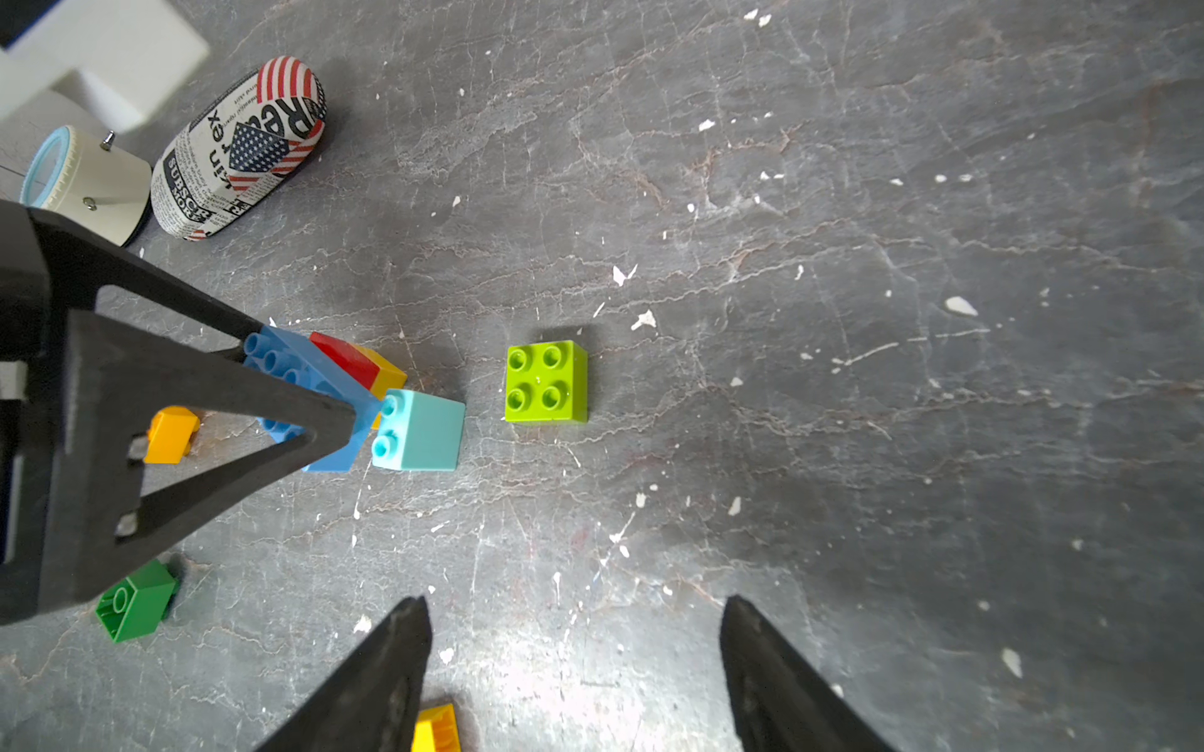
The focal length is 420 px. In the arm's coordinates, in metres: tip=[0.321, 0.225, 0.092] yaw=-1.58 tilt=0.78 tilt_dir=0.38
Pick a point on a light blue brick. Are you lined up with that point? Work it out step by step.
Light blue brick: pixel (420, 432)
Spot straight below the gripper: (653, 563)
Error right in the image ≈ -0.094 m
Error up in the image ≈ 0.049 m
Image right, in the arm's axes = (cos(yaw), sin(yaw)) = (cos(-1.58), sin(-1.58)) = (-0.009, -1.000)
Image up, in the arm's axes = (-sin(yaw), cos(yaw)) = (1.000, -0.009)
Move = error right × image right + error up × image up = -0.094 × (-0.009, -1.000) + 0.049 × (1.000, -0.009) = (0.050, 0.094) m
Goal = tip + move = (0.321, 0.225) + (0.050, 0.094) = (0.371, 0.319) m
Distance to move = √(0.050² + 0.094²) = 0.106 m
Lined up (within 0.02 m)? 0.106 ≥ 0.02, so no
